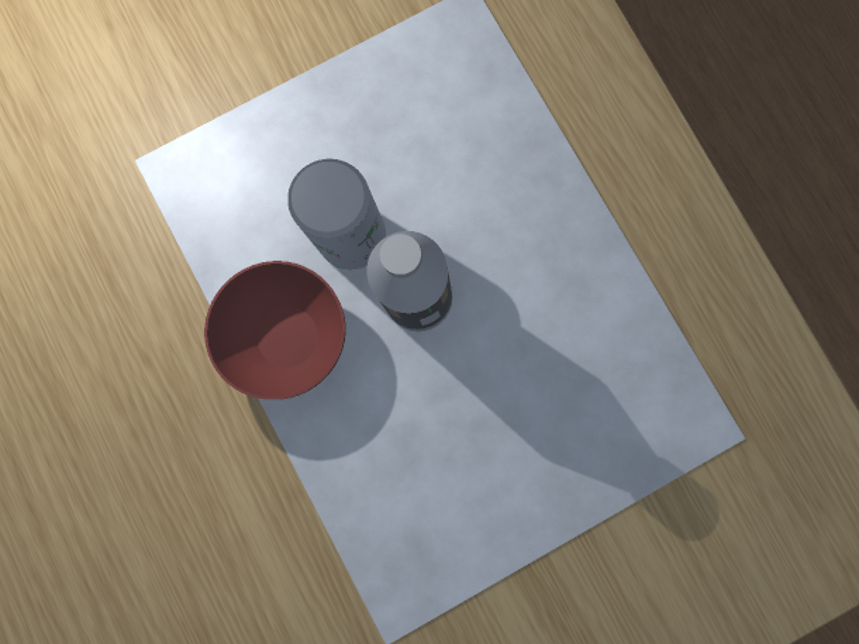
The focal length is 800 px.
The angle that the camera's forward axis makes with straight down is 10 deg.
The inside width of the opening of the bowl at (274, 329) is 11.7 cm.
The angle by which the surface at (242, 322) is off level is 43 deg.
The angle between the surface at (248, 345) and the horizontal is 39 deg.
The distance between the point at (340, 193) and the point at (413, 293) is 10.4 cm.
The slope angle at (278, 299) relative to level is 39 deg.
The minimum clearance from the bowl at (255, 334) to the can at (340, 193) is 1.8 cm.
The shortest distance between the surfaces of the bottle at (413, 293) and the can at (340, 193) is 2.2 cm.
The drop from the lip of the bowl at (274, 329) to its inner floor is 4.8 cm.
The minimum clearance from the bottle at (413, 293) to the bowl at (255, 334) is 3.4 cm.
